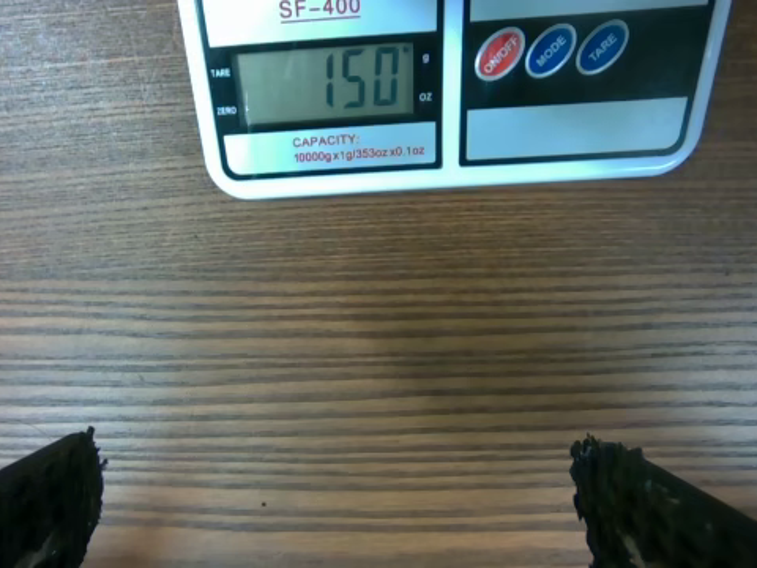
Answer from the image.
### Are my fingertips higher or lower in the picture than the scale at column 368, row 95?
Lower.

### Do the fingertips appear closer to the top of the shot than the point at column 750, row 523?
Yes.

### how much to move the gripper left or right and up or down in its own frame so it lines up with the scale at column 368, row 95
6 millimeters right; 56 millimeters up.

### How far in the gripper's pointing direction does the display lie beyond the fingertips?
About 89 millimeters.

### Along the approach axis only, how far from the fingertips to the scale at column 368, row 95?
About 89 millimeters.

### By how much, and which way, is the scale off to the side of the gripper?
6 millimeters right.

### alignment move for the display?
12 millimeters left; 59 millimeters up.

